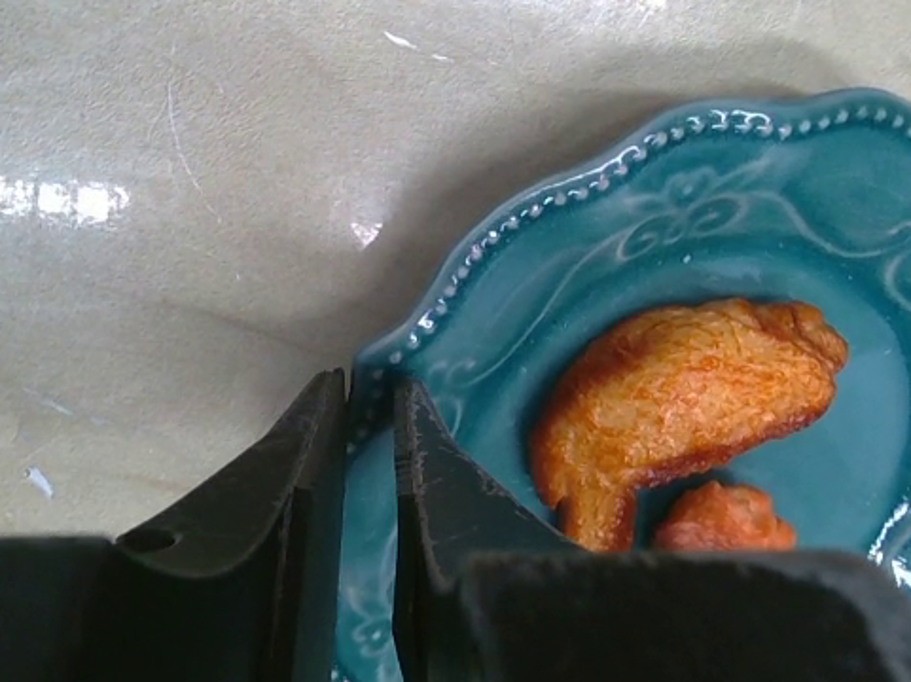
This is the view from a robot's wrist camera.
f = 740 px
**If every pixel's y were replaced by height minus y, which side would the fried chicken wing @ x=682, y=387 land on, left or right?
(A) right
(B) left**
(A)

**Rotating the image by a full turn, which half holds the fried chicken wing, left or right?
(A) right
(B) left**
(A)

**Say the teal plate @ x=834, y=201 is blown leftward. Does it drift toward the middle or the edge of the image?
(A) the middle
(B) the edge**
(A)

